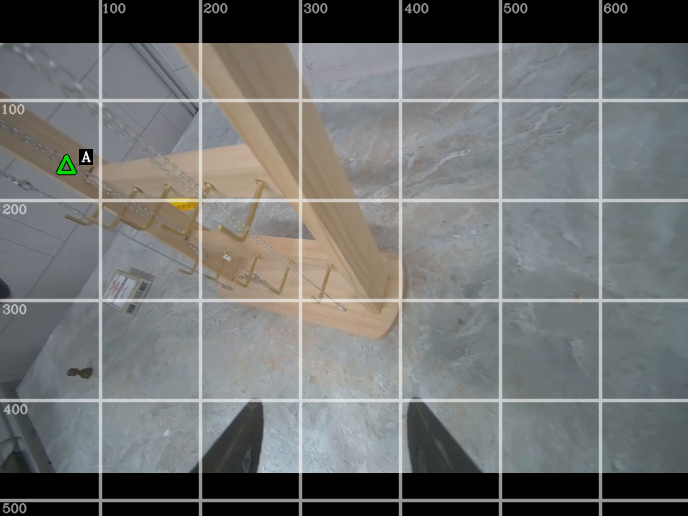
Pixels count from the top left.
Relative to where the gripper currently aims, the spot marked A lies 200 millimeters to the left and 75 millimeters up.
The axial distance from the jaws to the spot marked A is 130 millimeters.
